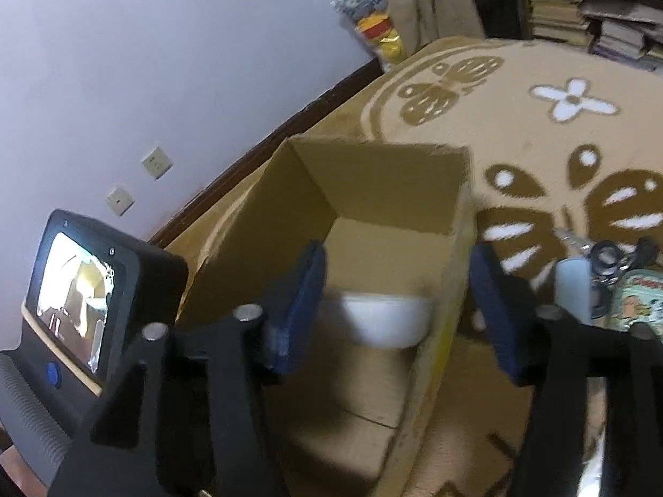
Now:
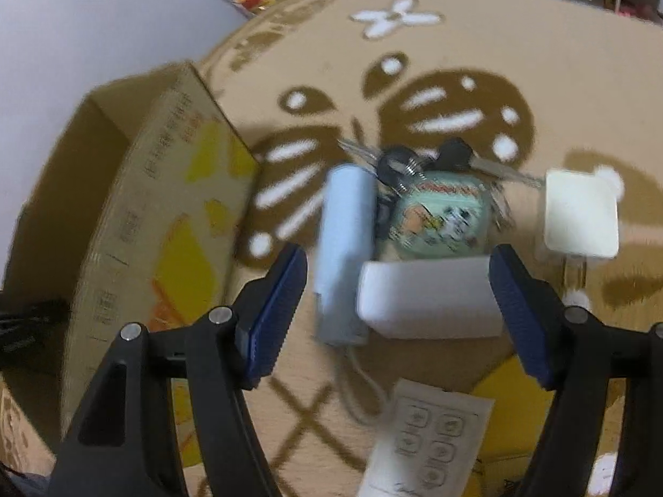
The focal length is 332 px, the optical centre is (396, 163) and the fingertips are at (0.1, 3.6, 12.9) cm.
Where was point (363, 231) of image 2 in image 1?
[589, 313]
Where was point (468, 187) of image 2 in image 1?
out of view
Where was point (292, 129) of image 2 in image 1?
[505, 209]
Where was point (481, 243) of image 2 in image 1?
out of view
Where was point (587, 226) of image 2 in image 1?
out of view
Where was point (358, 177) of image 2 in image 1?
[587, 269]
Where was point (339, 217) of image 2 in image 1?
[576, 302]
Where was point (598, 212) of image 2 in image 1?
out of view
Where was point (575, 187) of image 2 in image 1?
out of view
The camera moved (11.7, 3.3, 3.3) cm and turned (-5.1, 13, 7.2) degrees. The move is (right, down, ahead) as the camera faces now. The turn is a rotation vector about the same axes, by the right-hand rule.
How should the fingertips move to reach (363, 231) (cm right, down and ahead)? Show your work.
Same point in image 1: (589, 313)
Lens distortion: too large to triangulate
Depth ≈ 18.3 cm
Right of the camera = (x - centre x) · depth / focal length = (363 - 396) · 18.3 / 332 = -1.8 cm
Down from the camera = (y - centre y) · depth / focal length = (231 - 163) · 18.3 / 332 = 3.7 cm
Offset = (right, down, depth) - fingertips = (-1.8, 3.7, 18.3) - (0.1, 3.6, 12.9) = (-1.9, 0.1, 5.4) cm
If I closed now, would that point be between the fingertips? no
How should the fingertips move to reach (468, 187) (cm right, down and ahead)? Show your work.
Same point in image 1: out of view, so can't triangulate
Depth ≈ 17.8 cm
Right of the camera = (x - centre x) · depth / focal length = (468 - 396) · 17.8 / 332 = 3.9 cm
Down from the camera = (y - centre y) · depth / focal length = (187 - 163) · 17.8 / 332 = 1.3 cm
Offset = (right, down, depth) - fingertips = (3.9, 1.3, 17.8) - (0.1, 3.6, 12.9) = (3.8, -2.3, 4.9) cm
If I closed now, would that point be between the fingertips? no
